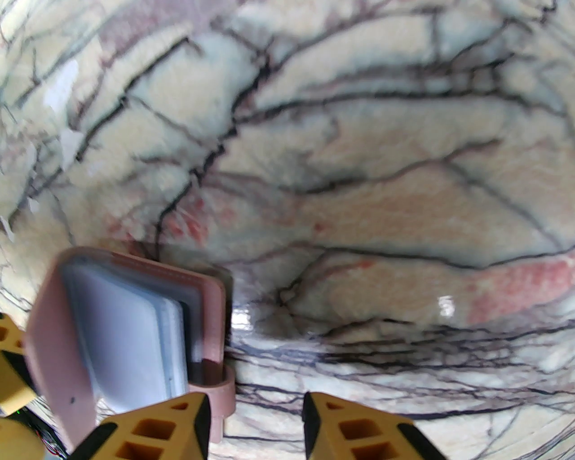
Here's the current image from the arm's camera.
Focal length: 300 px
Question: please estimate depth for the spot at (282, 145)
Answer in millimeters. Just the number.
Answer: 95

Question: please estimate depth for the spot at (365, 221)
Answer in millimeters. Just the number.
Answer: 92

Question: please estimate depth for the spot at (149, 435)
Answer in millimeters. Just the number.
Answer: 65

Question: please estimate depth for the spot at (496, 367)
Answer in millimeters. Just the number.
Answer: 85

